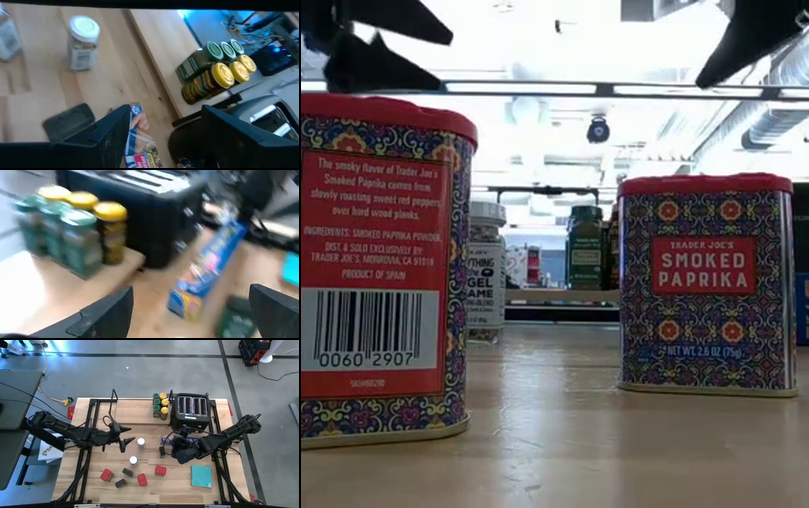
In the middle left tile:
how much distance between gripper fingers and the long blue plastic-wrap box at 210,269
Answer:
Approx. 31.2 centimetres
